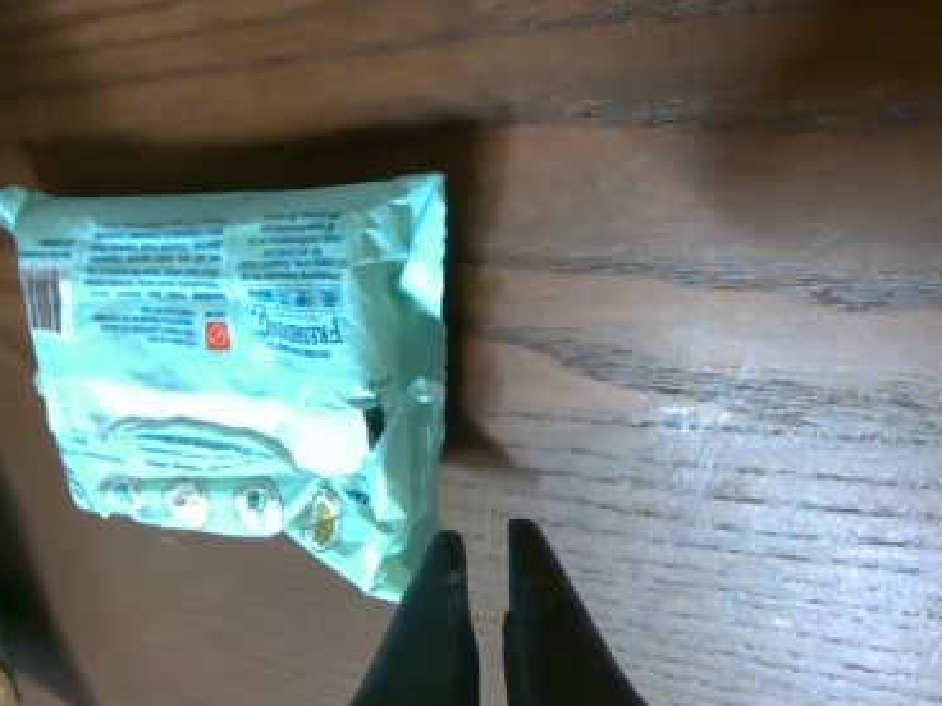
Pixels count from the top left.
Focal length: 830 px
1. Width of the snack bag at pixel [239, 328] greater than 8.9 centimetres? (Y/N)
N
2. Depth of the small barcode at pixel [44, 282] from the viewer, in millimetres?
Approx. 172 millimetres
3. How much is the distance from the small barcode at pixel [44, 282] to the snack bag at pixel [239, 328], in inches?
Approx. 2.2 inches
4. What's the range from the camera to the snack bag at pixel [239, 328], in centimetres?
Approx. 14.4 centimetres
